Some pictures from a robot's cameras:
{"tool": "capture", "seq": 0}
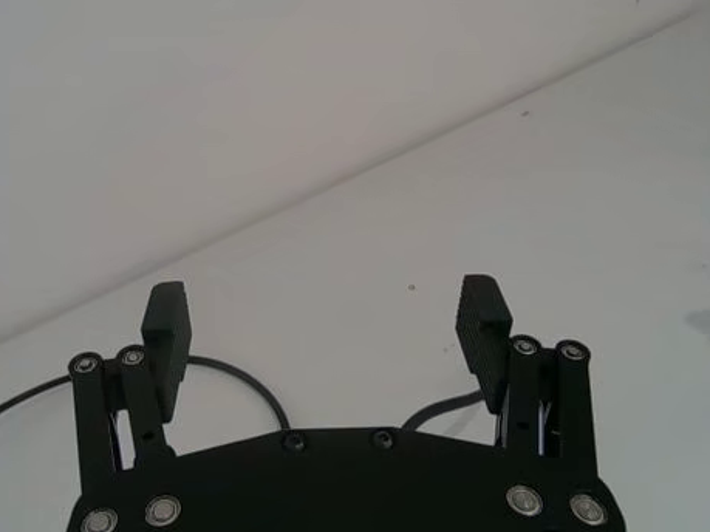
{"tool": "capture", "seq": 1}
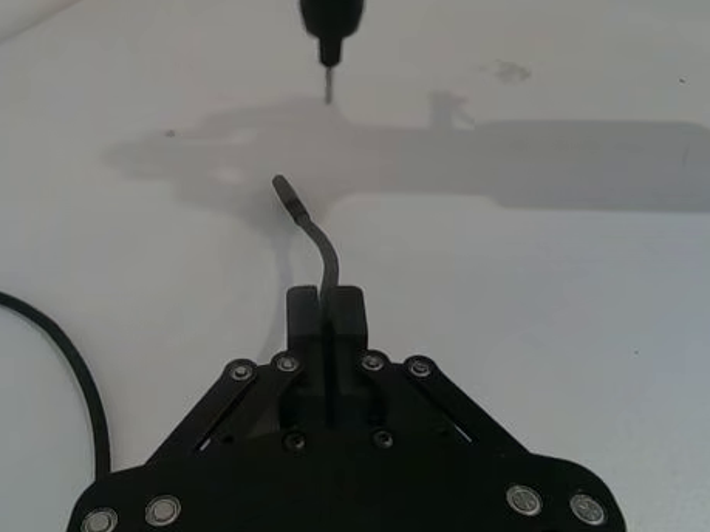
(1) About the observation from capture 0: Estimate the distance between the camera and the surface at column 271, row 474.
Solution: About 4.1 inches from the camera.
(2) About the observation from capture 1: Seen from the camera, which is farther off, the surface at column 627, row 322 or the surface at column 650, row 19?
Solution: the surface at column 650, row 19
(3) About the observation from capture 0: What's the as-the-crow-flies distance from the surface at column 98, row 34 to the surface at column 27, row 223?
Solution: Around 5.0 inches.
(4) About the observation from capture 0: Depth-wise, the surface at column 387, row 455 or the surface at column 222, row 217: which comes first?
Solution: It looks like the surface at column 387, row 455 is nearer.
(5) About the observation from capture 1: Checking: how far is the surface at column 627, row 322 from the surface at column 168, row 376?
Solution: Straight line: 6.1 inches.
